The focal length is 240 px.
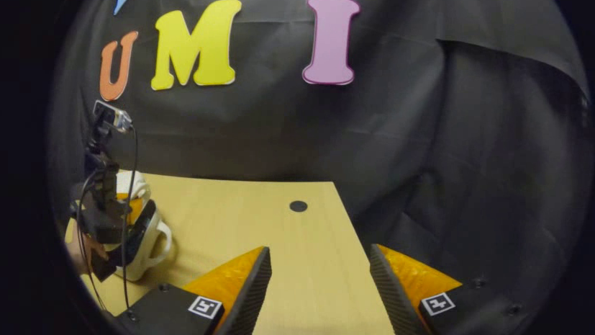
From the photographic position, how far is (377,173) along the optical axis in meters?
0.894

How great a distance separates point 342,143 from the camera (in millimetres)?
791

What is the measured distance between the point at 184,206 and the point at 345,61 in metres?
0.722

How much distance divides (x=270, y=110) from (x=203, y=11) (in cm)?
46.3

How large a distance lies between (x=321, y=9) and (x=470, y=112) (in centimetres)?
71.9

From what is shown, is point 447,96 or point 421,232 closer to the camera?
point 447,96

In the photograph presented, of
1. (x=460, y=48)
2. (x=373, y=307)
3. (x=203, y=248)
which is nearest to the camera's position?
(x=373, y=307)

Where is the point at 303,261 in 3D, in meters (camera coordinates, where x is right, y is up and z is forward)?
(0.010, -0.255, 0.496)

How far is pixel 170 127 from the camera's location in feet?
2.319

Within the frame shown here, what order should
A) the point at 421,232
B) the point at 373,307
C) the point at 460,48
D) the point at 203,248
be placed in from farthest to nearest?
1. the point at 421,232
2. the point at 460,48
3. the point at 203,248
4. the point at 373,307

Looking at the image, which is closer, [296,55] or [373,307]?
[373,307]

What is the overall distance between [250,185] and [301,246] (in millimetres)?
345

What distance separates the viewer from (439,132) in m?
0.857

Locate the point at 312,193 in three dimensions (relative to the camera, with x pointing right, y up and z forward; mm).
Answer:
(51, -102, 780)

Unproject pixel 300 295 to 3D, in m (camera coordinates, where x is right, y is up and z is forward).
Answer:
(-0.002, -0.303, 0.404)

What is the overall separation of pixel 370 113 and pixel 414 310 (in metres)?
0.777

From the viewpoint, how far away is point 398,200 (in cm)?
102.9

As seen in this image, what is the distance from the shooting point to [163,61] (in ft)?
1.962

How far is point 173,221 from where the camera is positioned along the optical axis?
581 millimetres

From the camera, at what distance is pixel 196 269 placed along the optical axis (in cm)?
44.3

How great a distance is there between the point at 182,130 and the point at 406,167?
3.035 ft

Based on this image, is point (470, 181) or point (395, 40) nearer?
point (395, 40)

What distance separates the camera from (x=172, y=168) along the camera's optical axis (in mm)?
806
